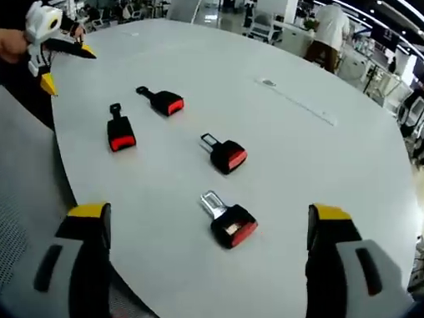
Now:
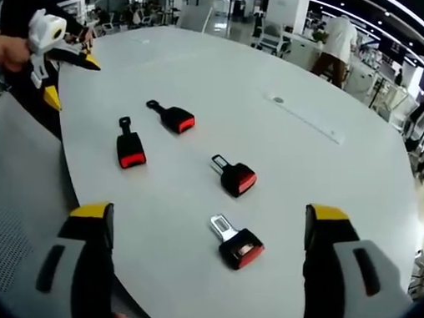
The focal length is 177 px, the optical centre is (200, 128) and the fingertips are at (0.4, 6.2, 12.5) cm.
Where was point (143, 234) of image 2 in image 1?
[134, 215]
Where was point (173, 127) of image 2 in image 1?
[162, 110]
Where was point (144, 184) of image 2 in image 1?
[135, 165]
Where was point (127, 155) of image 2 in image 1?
[117, 138]
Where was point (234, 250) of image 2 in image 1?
[226, 227]
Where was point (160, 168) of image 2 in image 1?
[150, 149]
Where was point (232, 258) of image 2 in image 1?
[225, 235]
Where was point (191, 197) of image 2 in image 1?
[181, 175]
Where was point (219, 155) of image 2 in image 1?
[208, 134]
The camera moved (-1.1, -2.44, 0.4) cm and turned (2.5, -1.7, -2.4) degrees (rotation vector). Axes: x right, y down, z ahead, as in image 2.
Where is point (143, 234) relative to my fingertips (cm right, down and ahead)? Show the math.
In image 1: (134, 215)
Lens distortion: too large to triangulate
Estimated depth: about 21.3 cm
Right of the camera: about -8.4 cm
Down from the camera: about 15.3 cm
From the fingertips = (right, down, depth) - fingertips = (-8.4, 15.3, 21.3) - (0.4, 6.2, 12.5) = (-8.8, 9.1, 8.8) cm
Is that point where the fingertips would close? no
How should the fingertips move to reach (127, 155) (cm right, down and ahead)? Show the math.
In image 1: (117, 138)
Lens distortion: too large to triangulate
Estimated depth: about 28.7 cm
Right of the camera: about -12.9 cm
Down from the camera: about 4.7 cm
From the fingertips = (right, down, depth) - fingertips = (-12.9, 4.7, 28.7) - (0.4, 6.2, 12.5) = (-13.3, -1.5, 16.2) cm
Is that point where the fingertips would close? no
